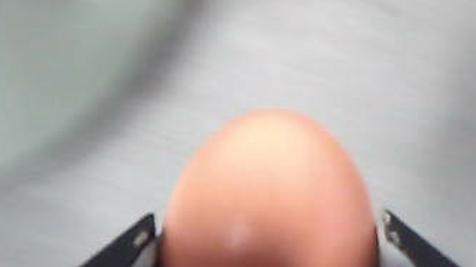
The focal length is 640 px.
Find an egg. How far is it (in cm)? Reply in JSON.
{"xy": [268, 252], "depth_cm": 10.6}
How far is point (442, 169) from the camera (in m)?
0.298
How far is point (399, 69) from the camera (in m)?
0.314
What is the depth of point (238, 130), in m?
0.123
